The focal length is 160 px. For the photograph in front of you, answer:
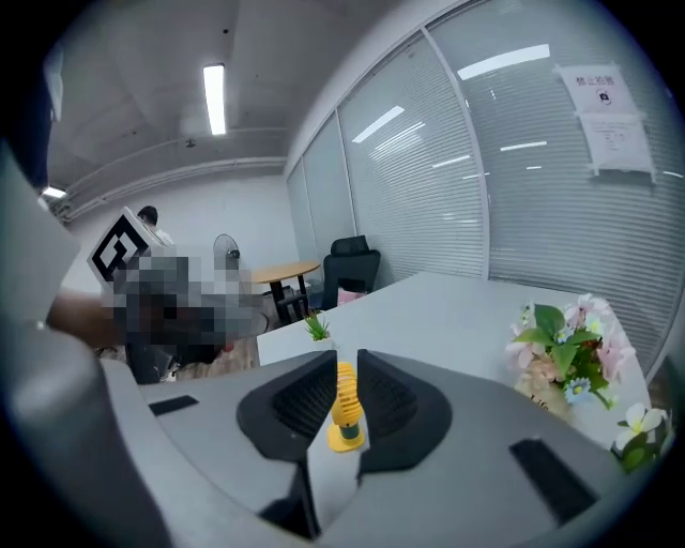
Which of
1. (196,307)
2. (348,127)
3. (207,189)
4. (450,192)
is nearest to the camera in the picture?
(196,307)

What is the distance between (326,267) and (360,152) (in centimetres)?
104.3

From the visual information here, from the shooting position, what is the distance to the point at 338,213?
170.4cm

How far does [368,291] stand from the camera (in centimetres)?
118.0

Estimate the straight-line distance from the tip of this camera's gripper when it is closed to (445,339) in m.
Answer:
0.405

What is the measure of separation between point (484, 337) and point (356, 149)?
5.063ft

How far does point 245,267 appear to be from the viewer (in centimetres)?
290.6

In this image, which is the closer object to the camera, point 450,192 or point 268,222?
point 450,192

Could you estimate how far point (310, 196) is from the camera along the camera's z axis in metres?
2.195

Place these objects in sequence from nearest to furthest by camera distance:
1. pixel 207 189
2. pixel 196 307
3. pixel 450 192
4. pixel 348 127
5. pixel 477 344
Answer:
pixel 196 307
pixel 477 344
pixel 450 192
pixel 348 127
pixel 207 189

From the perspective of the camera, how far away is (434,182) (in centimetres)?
79.0

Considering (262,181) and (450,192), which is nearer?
(450,192)

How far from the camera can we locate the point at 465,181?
2.125ft

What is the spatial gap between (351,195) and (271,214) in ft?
7.558

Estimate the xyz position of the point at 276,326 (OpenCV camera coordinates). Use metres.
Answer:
(-0.959, 0.763, 2.070)

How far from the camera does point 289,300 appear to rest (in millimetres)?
1071

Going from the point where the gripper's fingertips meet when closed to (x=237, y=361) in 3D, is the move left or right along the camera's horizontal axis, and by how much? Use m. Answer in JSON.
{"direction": "left", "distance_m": 1.154}

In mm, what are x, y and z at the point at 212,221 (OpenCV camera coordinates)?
(-2588, -986, 2534)

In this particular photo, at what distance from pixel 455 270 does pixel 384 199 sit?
27.66 inches

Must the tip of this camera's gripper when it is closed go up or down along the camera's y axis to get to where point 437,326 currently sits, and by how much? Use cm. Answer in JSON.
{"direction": "down", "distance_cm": 11.4}

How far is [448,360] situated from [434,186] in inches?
34.99

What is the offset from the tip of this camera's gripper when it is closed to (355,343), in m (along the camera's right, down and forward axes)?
(0.035, 0.153, 0.338)

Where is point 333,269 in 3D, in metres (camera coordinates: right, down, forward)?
(-0.110, -0.023, 1.391)

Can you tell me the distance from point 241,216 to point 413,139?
3195 mm

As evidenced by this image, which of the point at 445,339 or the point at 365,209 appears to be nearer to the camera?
the point at 445,339

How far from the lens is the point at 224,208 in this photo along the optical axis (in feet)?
8.561

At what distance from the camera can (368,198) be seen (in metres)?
1.272
